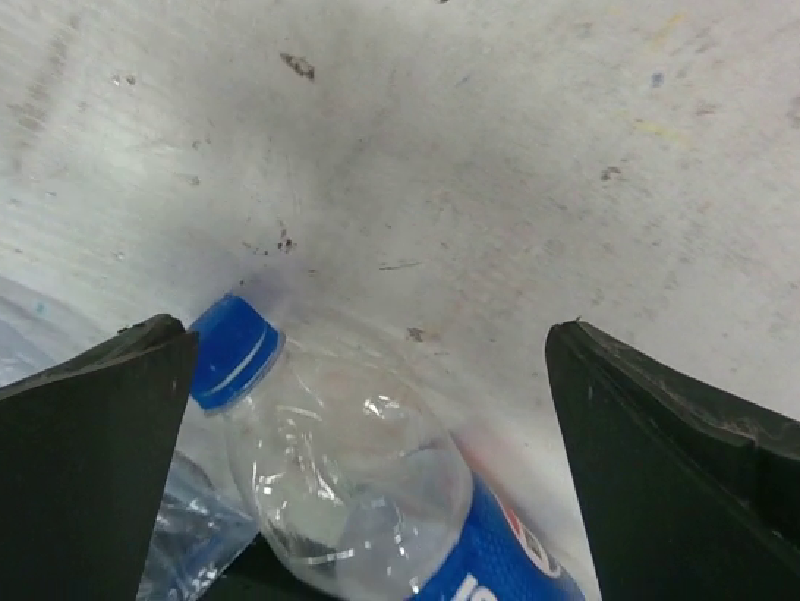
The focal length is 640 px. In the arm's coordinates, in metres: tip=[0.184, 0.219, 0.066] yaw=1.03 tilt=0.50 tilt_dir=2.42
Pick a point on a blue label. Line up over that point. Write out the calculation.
Blue label: pixel (500, 568)
Going straight down, the gripper lands at: (353, 240)
Gap right in the picture ≈ 0.041 m
Gap up in the picture ≈ -0.092 m
Picture right, in the arm's axes = (cos(yaw), sin(yaw)) = (cos(1.03), sin(1.03)) = (0.515, 0.857)
Picture up, in the arm's axes = (-sin(yaw), cos(yaw)) = (-0.857, 0.515)
Move = gap right * picture right + gap up * picture up = 0.041 * (0.515, 0.857) + (-0.092) * (-0.857, 0.515) = (0.100, -0.012) m
Goal = tip + move = (0.184, 0.219) + (0.100, -0.012) = (0.284, 0.207) m
Distance to move = sqrt(0.100^2 + (-0.012)^2) = 0.101 m
Lined up already (within 0.02 m)? 0.101 >= 0.02, so no
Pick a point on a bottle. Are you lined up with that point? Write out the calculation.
Bottle: pixel (387, 526)
Going straight down, the gripper lands at: (353, 240)
Gap right in the picture ≈ 0.006 m
Gap up in the picture ≈ -0.071 m
Picture right, in the arm's axes = (cos(yaw), sin(yaw)) = (cos(1.03), sin(1.03)) = (0.515, 0.857)
Picture up, in the arm's axes = (-sin(yaw), cos(yaw)) = (-0.857, 0.515)
Move = gap right * picture right + gap up * picture up = 0.006 * (0.515, 0.857) + (-0.071) * (-0.857, 0.515) = (0.064, -0.031) m
Goal = tip + move = (0.184, 0.219) + (0.064, -0.031) = (0.248, 0.188) m
Distance to move = sqrt(0.064^2 + (-0.031)^2) = 0.071 m
Lined up (within 0.02 m)? 0.071 >= 0.02, so no
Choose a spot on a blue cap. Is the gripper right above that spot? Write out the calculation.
Blue cap: pixel (241, 340)
Going straight down, the gripper lands at: (353, 240)
Gap right in the picture ≈ -0.034 m
Gap up in the picture ≈ -0.018 m
Picture right, in the arm's axes = (cos(yaw), sin(yaw)) = (cos(1.03), sin(1.03)) = (0.515, 0.857)
Picture up, in the arm's axes = (-sin(yaw), cos(yaw)) = (-0.857, 0.515)
Move = gap right * picture right + gap up * picture up = -0.034 * (0.515, 0.857) + (-0.018) * (-0.857, 0.515) = (-0.002, -0.038) m
Goal = tip + move = (0.184, 0.219) + (-0.002, -0.038) = (0.182, 0.181) m
Distance to move = sqrt((-0.002)^2 + (-0.038)^2) = 0.038 m
Lined up (within 0.02 m)? 0.038 >= 0.02, so no
